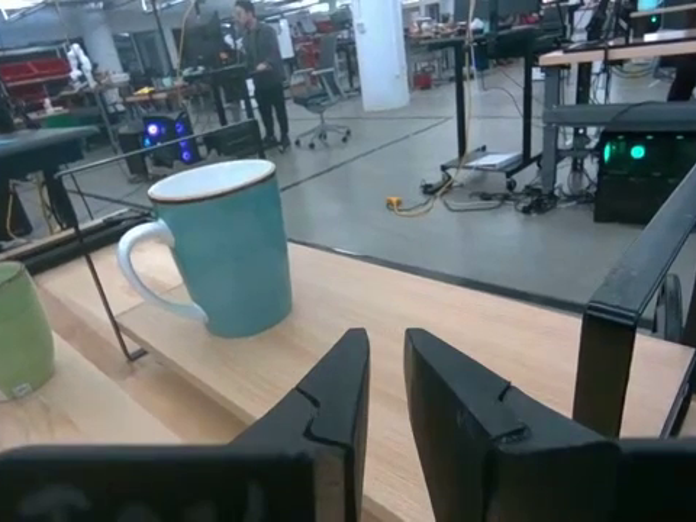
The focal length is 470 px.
<question>Judged from the camera's view, is the sentence 'the teal mug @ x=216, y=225 is not on the gripper's left' true or false?</question>
<answer>False</answer>
<question>If the gripper's shell got scuffed by the teal mug, which side, right or left in the camera's view, would the scuff least likely be on?</question>
<answer>Right</answer>
